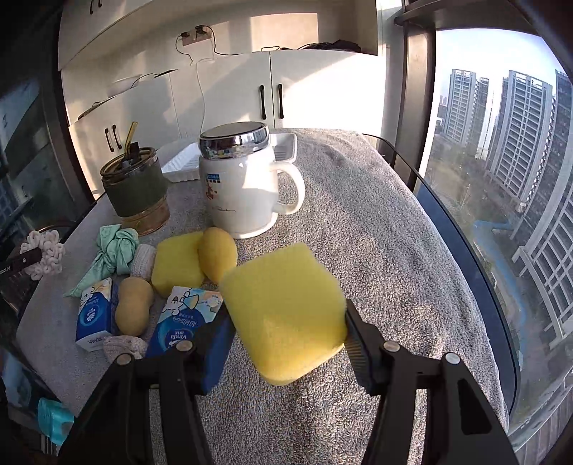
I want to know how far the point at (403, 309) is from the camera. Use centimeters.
18 centimeters.

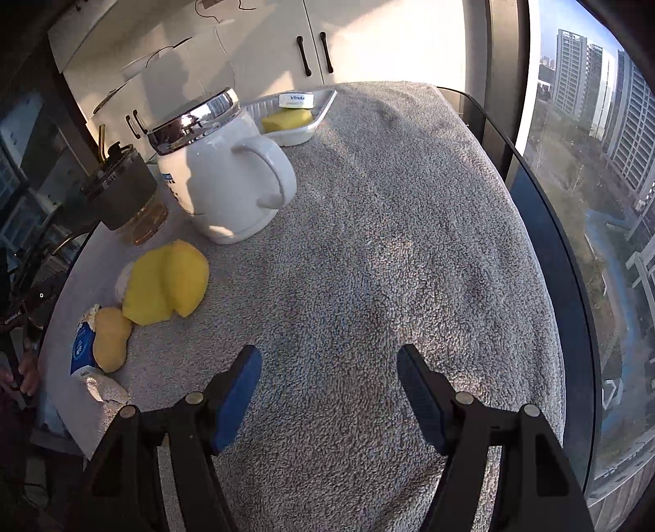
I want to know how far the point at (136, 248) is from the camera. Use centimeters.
25 centimeters.

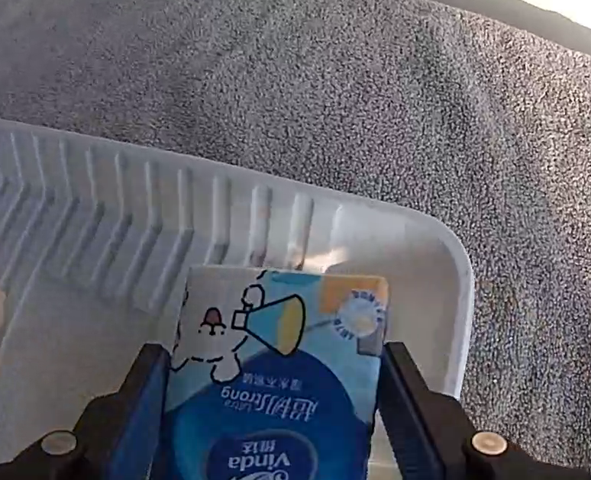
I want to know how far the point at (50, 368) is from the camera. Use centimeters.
16 centimeters.

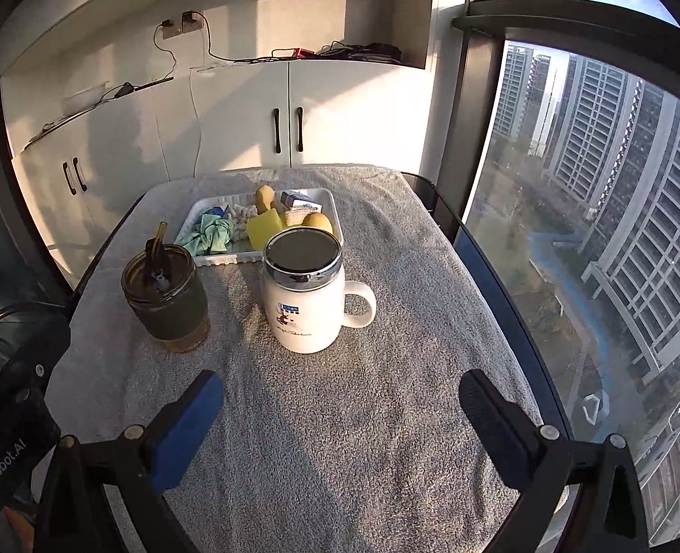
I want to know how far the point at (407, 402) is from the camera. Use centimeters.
28 centimeters.

